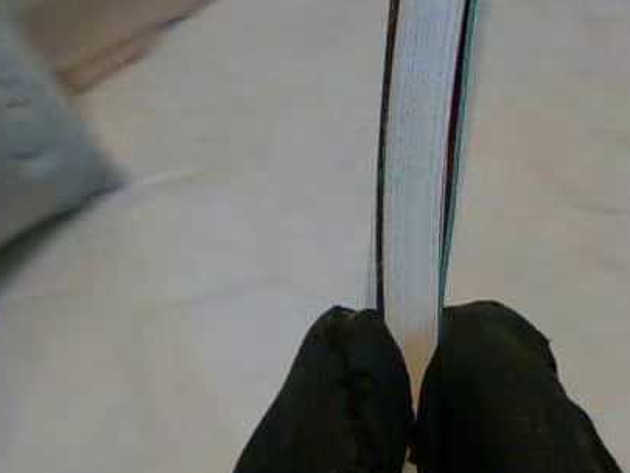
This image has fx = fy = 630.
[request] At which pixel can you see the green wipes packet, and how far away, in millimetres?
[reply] green wipes packet not visible
